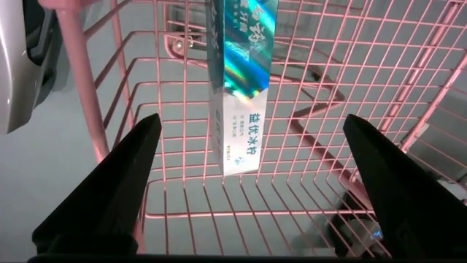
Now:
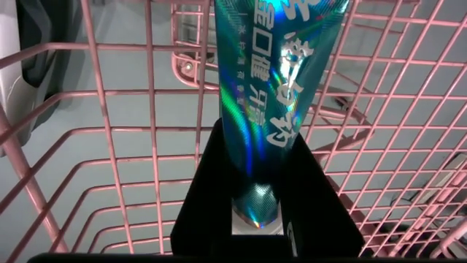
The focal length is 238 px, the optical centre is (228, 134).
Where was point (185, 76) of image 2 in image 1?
[176, 54]
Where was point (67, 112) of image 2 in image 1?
[62, 94]
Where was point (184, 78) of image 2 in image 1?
[176, 56]
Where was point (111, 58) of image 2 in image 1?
[105, 39]
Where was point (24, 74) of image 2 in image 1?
[28, 51]
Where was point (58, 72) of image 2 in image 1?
[53, 54]
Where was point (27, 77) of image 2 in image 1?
[30, 55]
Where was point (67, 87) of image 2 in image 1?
[62, 68]
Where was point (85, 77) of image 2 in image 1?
hidden
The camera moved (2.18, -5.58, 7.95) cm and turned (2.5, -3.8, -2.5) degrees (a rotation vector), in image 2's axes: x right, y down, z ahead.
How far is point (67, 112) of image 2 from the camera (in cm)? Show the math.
Match in image 1: (62, 94)
Lens distortion: small
With the camera's turn undone = (62, 94) rotated by (-2.5, 3.8, 2.5) degrees = (87, 100)
Shift in x = 87 - 67 = 20 px
Pixels from centre = 87 - 228 = -141 px
Depth = (focal length * move right - pixels from centre * move ahead) / shift = (238 * 2.18 - (-141) * 7.95) / 20 = (518.84 - (-1120.95)) / 20 = 1639.79 / 20 = 82.0 cm
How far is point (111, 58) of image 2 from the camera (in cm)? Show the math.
Match in image 1: (105, 39)
Lens distortion: small
With the camera's turn undone = (105, 39) rotated by (-2.5, 3.8, 2.5) degrees = (130, 49)
Shift in x = 130 - 111 = 19 px
Pixels from centre = 130 - 228 = -98 px
Depth = (focal length * move right - pixels from centre * move ahead) / shift = (238 * 2.18 - (-98) * 7.95) / 19 = (518.84 - (-779.1)) / 19 = 1297.94 / 19 = 68.3 cm
